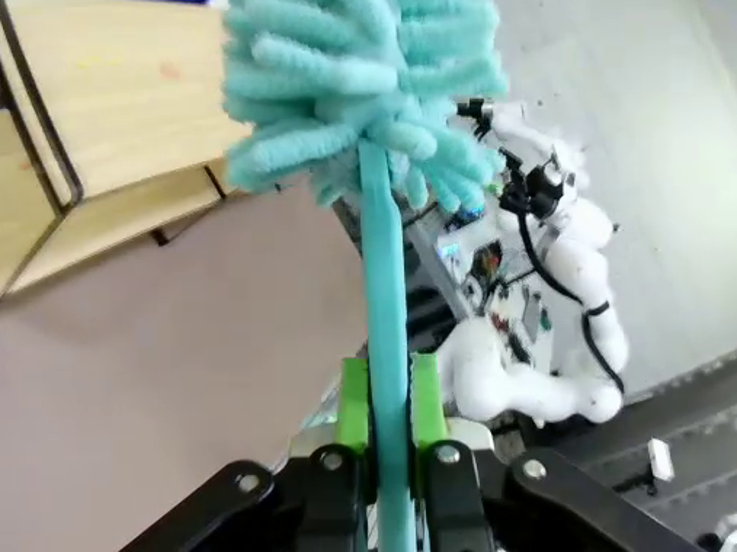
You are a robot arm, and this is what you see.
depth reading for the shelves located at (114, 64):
40.4 cm.
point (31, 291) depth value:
59.6 cm.
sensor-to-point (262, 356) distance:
92.6 cm.
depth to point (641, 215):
344.4 cm.
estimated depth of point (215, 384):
81.2 cm.
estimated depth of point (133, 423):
65.6 cm.
